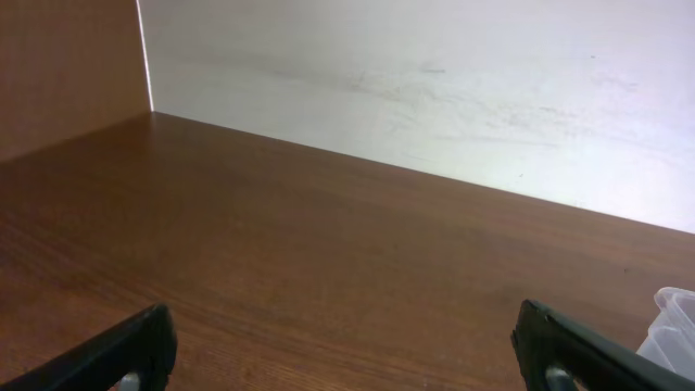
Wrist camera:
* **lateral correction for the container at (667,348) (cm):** 22 right
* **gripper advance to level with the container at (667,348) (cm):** 10
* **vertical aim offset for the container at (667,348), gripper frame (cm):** 13 down
